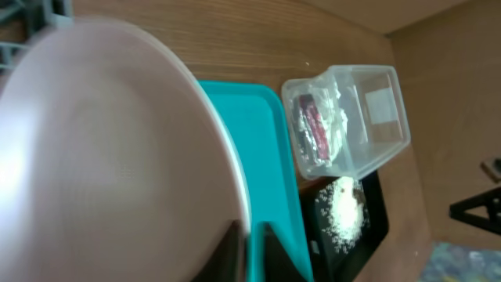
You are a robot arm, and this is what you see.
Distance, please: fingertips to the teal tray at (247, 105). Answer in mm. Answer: 318 millimeters.
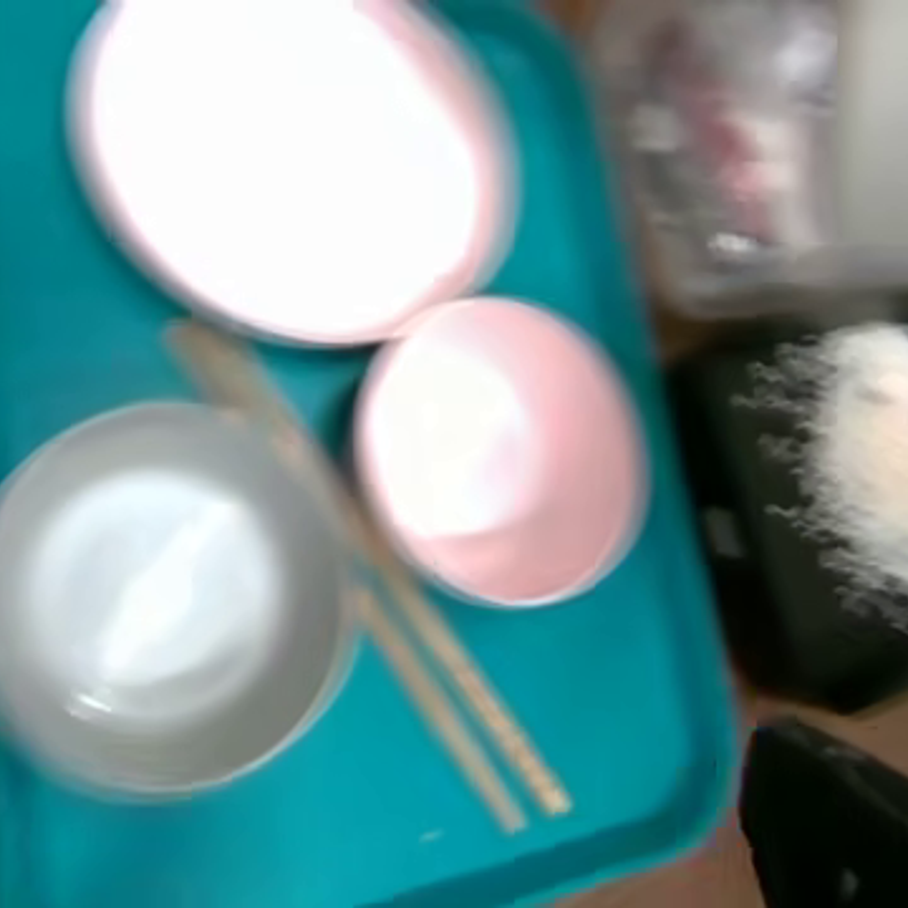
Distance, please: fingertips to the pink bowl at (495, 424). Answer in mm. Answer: 255 millimeters.
